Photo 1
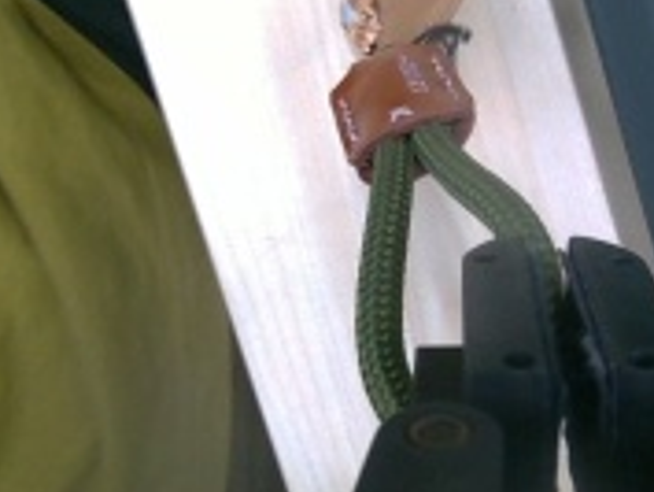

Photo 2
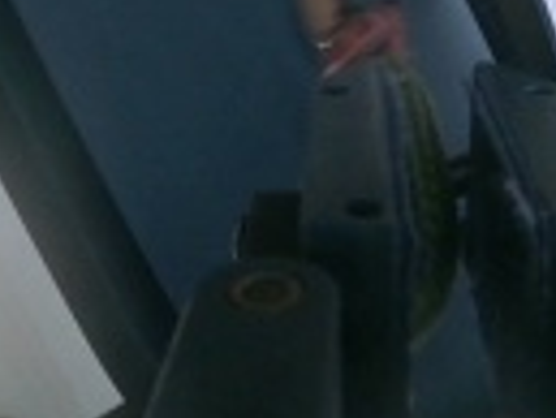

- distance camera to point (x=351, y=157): 8.7 centimeters.
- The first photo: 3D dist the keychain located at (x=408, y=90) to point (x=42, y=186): 19.4 centimeters.
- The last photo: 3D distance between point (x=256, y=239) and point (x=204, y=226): 22.3 centimeters.
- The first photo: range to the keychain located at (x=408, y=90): 16.3 centimeters.
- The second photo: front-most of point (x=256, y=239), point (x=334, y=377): Point (x=334, y=377).
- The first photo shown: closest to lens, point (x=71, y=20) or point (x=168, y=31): Point (x=168, y=31).
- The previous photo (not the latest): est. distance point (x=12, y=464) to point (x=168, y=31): 18.1 centimeters.
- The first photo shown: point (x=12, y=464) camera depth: 33.2 centimeters.
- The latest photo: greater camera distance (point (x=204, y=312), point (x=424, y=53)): Point (x=424, y=53).
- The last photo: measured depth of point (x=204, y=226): 30.9 centimeters.
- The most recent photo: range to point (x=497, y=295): 8.7 centimeters.
